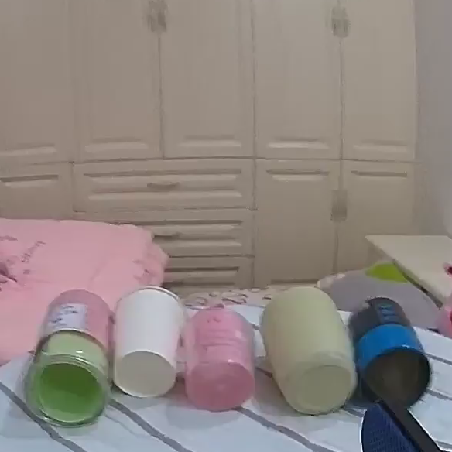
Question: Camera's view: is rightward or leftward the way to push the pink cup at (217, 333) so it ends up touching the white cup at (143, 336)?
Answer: Leftward.

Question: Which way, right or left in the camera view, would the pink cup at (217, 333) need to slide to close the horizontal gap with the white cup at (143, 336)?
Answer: Left.

